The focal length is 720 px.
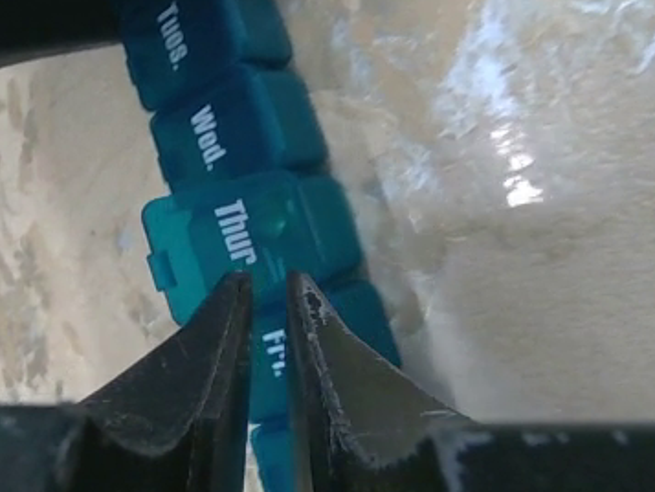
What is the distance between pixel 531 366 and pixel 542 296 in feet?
0.055

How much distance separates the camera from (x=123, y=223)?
0.236 m

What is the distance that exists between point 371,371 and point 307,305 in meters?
0.029

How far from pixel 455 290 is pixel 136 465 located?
0.140 meters

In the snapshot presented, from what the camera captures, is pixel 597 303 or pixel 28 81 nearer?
pixel 597 303

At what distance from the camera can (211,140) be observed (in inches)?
7.04

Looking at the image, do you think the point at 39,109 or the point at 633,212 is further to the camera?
the point at 39,109

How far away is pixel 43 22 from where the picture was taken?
0.179 meters

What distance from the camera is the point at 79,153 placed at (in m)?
0.243

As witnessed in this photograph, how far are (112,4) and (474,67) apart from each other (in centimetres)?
10.0

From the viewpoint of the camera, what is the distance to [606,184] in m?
0.154

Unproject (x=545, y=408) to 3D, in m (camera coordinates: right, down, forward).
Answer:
(0.049, 0.036, 0.169)

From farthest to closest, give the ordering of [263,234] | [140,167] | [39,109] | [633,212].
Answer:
[39,109], [140,167], [263,234], [633,212]

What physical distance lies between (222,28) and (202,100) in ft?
0.061

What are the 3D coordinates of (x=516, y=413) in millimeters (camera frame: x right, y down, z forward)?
(43, 39, 173)

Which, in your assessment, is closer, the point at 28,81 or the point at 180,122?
the point at 180,122

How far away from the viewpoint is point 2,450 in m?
0.032

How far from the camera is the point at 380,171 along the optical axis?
0.596 ft

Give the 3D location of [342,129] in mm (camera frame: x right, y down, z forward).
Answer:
(4, -30, 186)

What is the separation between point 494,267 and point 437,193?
0.022 meters

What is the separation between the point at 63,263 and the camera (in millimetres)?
257

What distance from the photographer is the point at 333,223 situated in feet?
0.574

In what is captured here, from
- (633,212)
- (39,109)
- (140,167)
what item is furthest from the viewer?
(39,109)
